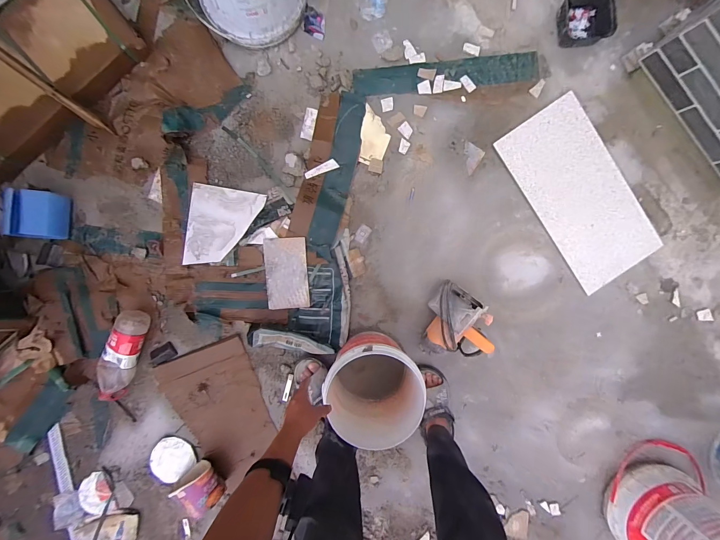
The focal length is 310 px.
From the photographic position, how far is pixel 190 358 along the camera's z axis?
104.7cm

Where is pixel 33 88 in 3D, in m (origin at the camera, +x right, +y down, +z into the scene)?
(-1.319, -0.730, 1.265)

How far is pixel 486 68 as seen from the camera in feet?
3.283

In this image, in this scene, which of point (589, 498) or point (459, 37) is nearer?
point (459, 37)

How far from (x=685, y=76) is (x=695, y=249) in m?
0.565

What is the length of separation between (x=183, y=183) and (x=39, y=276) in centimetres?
54.7

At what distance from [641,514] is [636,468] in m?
0.152

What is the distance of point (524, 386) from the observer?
1.075m

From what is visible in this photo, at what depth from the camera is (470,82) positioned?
1.005 m

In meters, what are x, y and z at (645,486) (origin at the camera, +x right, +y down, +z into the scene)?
(0.925, 0.700, 1.017)

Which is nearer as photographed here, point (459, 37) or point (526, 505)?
point (459, 37)

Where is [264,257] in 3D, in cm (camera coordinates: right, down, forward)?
(-30.4, -3.8, 100.4)

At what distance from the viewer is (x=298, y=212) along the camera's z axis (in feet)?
3.258

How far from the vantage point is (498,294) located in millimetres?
1059

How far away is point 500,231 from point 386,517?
105.0 cm

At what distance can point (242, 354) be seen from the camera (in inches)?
41.45

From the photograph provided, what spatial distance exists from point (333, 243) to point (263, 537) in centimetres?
74.0

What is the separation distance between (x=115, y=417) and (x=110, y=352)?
0.243 metres

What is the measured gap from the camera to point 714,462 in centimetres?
107.4

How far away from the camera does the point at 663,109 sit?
0.992 meters
